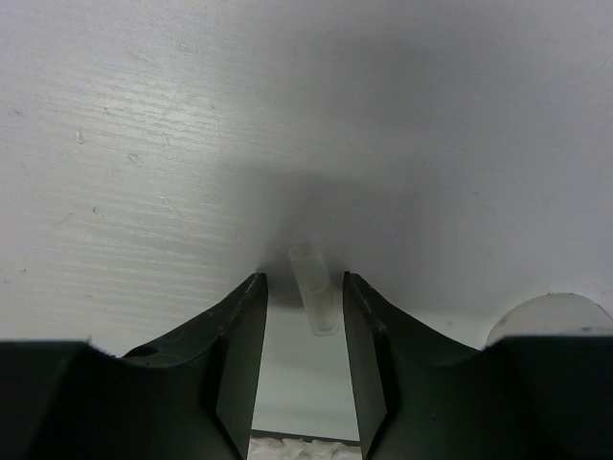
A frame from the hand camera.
Looking through the camera, pixel (165,55) is about eleven centimetres away.
The direct distance between pixel (376,399) and pixel (555,53) works out to eleven centimetres.
Pixel (410,281) is farther from the camera than pixel (555,53) by four centimetres.
